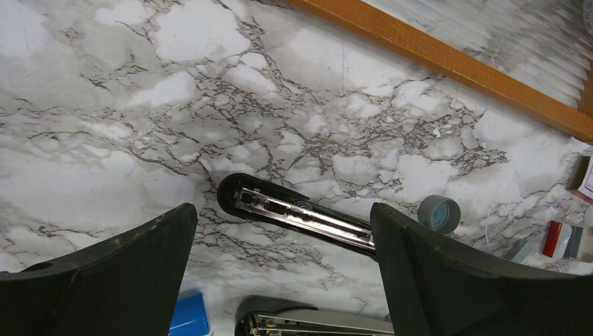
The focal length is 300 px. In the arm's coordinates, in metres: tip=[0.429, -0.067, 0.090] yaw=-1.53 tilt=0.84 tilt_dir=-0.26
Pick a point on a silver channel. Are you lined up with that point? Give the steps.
Silver channel: pixel (359, 238)
Spot straight below the gripper: (264, 195)
Gap right in the image ~ 0.070 m
Gap up in the image ~ -0.035 m
Image right, in the arm's axes = (cos(yaw), sin(yaw)) = (cos(-1.53), sin(-1.53)) = (0.041, -0.999)
Image up, in the arm's axes = (-sin(yaw), cos(yaw)) = (0.999, 0.041)
Move = gap right * image right + gap up * image up = 0.070 * (0.041, -0.999) + (-0.035) * (0.999, 0.041) = (-0.032, -0.071) m
Goal = tip + move = (0.429, -0.067) + (-0.032, -0.071) = (0.397, -0.138) m
Length of the move = sqrt((-0.032)**2 + (-0.071)**2) = 0.078 m
Lined up (within 0.02 m)? 0.078 >= 0.02, so no
